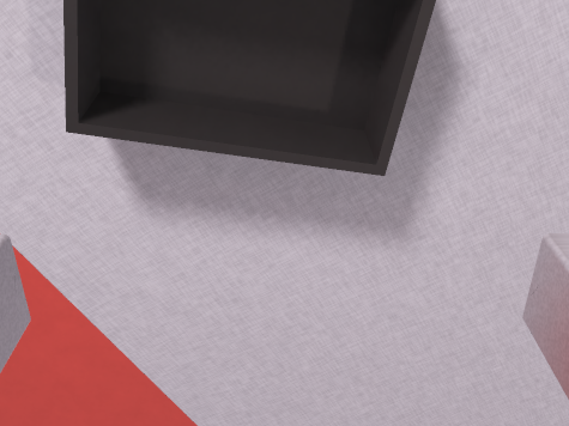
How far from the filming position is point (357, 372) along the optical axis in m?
0.600

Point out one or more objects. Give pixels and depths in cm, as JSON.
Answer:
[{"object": "bin", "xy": [240, 32], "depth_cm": 40.6}]

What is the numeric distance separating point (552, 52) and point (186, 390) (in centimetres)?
46.5

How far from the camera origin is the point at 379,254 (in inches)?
20.45

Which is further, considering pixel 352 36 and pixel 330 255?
pixel 330 255

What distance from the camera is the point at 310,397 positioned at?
618mm

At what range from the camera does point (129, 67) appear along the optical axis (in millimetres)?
418

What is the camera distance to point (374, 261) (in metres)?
0.524

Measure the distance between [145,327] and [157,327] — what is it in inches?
0.44

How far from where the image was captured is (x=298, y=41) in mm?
411

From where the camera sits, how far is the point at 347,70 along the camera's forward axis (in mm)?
423

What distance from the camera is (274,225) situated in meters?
0.499

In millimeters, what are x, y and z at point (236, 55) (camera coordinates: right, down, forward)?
(-35, -114, 415)

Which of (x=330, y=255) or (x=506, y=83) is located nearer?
(x=506, y=83)

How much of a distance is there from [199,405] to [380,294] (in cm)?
23.1

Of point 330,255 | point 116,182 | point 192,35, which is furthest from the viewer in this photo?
point 330,255

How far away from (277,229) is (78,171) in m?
0.170

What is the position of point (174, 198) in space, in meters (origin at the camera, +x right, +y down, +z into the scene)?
(-0.092, -0.013, 0.481)
